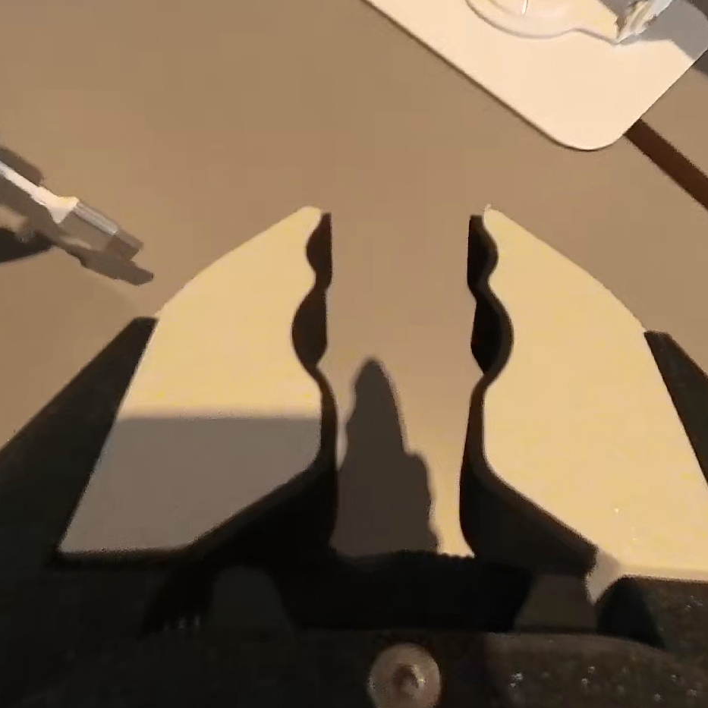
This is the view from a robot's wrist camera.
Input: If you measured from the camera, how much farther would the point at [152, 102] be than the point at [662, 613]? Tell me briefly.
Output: About 26.7 cm.
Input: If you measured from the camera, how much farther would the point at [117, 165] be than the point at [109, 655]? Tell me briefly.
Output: About 25.5 cm.
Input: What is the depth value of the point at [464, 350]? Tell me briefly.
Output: 29.3 cm, roughly.
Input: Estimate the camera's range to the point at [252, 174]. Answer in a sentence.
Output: Its depth is about 31.8 cm.
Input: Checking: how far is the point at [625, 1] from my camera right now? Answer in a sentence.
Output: It's 36.5 cm away.
